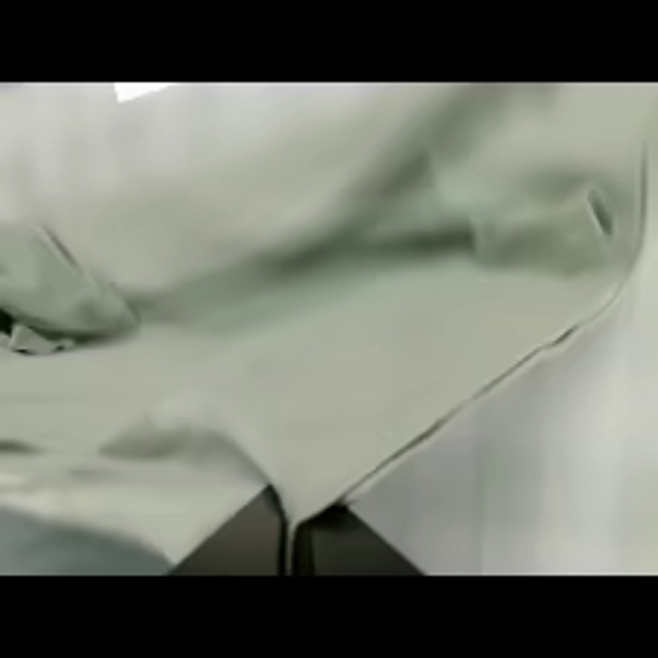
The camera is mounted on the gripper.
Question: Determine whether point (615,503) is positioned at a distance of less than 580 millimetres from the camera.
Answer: Yes

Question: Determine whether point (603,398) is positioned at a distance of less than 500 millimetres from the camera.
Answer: Yes

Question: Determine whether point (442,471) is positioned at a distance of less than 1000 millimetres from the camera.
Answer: Yes

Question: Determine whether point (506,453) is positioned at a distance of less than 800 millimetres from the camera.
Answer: Yes

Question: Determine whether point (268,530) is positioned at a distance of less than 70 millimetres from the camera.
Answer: No

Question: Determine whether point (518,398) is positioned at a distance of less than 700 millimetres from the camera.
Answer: Yes

